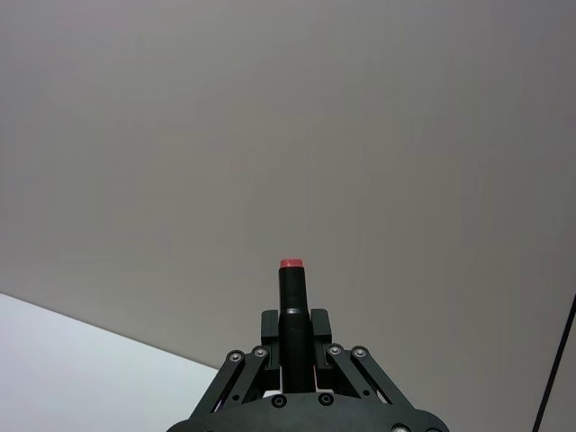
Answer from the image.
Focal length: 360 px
Operator: farther from camera: the spot at <551, 144> or the spot at <294, 18>?
Robot: spot at <294, 18>
Operator: Who is nearer to the camera, the spot at <148, 334> or the spot at <234, 70>?
Robot: spot at <234, 70>
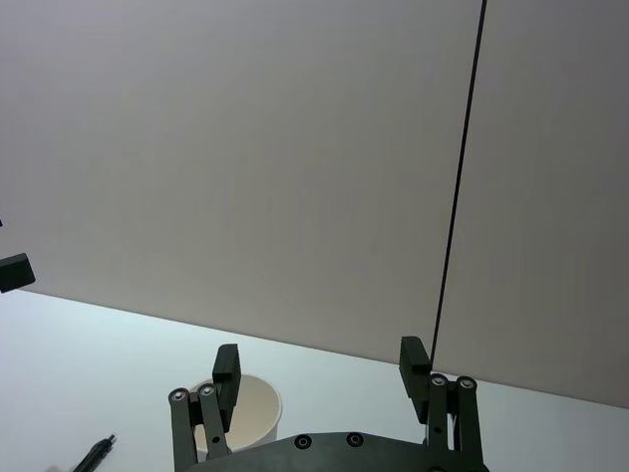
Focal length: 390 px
Operator: farther from camera: the spot at <556, 86> or the spot at <172, 82>?
Robot: spot at <172, 82>
Operator: Who is nearer to the camera, the spot at <528, 398> or the spot at <65, 448>?
Robot: spot at <65, 448>
